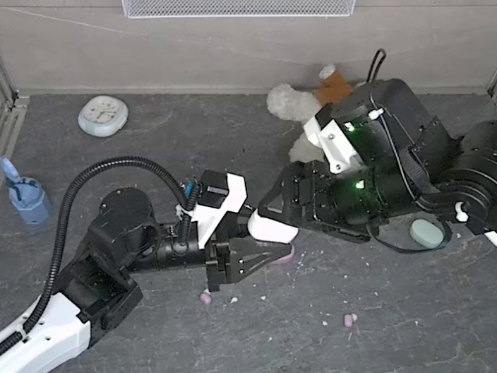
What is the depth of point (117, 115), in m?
1.158
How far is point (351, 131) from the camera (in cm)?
45.7
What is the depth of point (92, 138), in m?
1.138
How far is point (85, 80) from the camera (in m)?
1.240
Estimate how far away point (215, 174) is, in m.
0.563
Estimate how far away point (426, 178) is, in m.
0.431
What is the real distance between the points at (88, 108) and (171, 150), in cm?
22.3
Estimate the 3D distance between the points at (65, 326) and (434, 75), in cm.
103.9
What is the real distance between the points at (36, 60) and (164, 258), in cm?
77.7
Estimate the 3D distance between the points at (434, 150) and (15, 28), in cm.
97.2
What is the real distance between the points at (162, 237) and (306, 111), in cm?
55.4
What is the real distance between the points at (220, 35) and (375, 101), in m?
0.763
